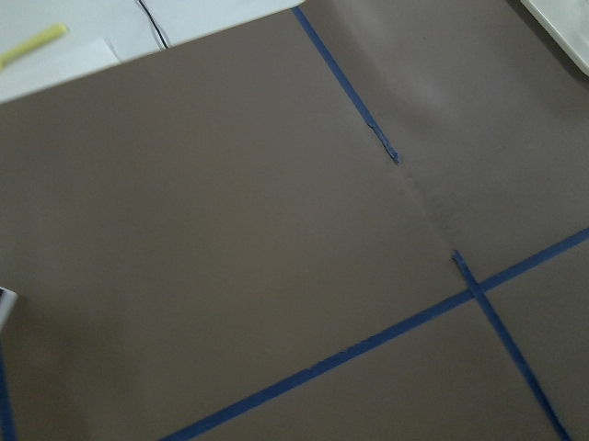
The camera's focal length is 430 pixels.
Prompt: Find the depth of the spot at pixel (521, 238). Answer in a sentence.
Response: The distance between the lens and the spot at pixel (521, 238) is 38.4 cm.

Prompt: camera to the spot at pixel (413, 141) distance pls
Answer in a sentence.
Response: From the lens, the spot at pixel (413, 141) is about 41.2 cm away.

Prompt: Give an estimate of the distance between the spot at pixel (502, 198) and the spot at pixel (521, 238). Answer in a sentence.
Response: The vector from the spot at pixel (502, 198) to the spot at pixel (521, 238) has a length of 4.0 cm.

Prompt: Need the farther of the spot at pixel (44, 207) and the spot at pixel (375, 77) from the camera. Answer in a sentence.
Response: Of the spot at pixel (44, 207) and the spot at pixel (375, 77), the one sitting further away is the spot at pixel (375, 77).

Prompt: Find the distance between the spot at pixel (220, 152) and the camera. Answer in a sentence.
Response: From the lens, the spot at pixel (220, 152) is about 39.5 cm away.

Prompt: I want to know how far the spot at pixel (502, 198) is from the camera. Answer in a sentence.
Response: The spot at pixel (502, 198) is at a depth of 39.6 cm.

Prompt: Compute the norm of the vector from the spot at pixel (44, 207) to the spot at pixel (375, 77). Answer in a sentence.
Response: distance from the spot at pixel (44, 207) to the spot at pixel (375, 77) is roughly 33.2 cm

